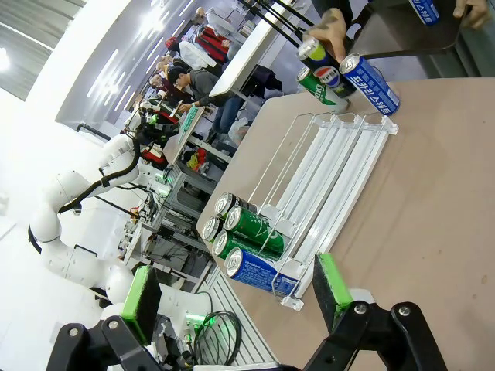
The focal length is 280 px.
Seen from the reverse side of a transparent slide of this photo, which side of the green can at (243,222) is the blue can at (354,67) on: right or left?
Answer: left
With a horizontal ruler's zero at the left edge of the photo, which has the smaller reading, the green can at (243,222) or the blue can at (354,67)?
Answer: the green can
